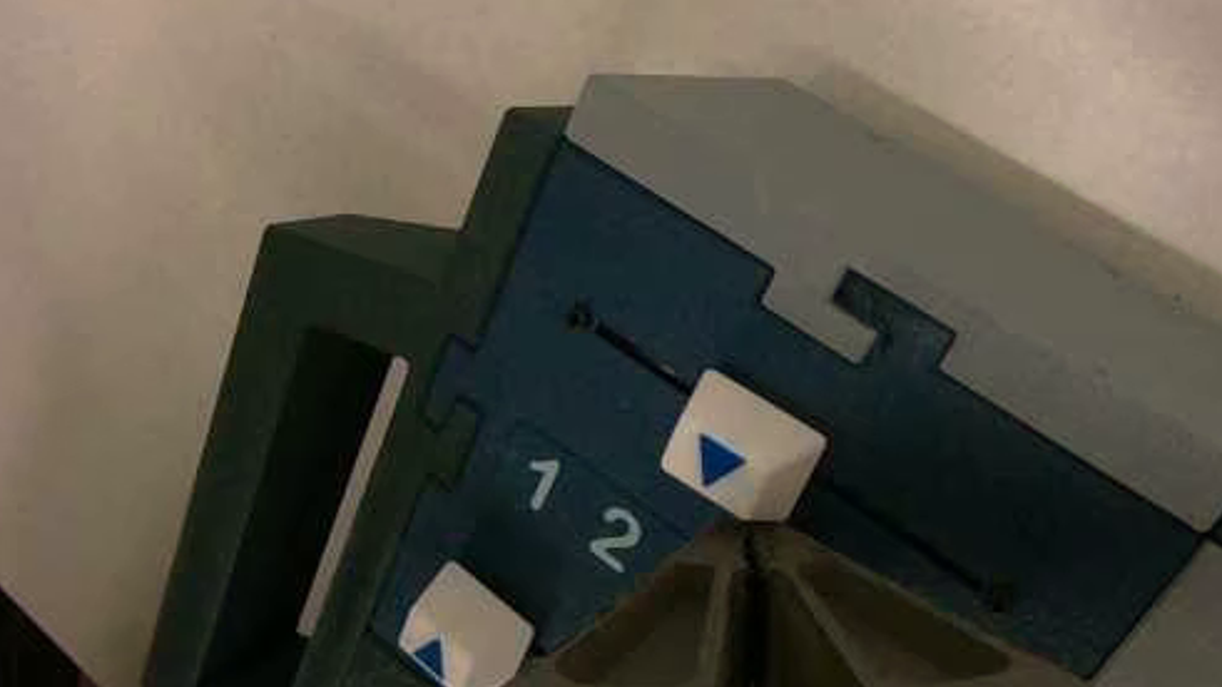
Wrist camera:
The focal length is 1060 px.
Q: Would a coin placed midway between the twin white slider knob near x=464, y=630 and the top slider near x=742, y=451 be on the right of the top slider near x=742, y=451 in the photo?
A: No
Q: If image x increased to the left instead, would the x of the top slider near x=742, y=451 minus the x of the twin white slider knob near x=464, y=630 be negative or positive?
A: Negative
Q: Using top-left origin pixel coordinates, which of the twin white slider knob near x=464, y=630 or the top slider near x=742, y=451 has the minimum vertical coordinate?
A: The top slider
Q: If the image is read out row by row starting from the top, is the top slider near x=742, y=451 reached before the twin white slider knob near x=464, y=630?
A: Yes
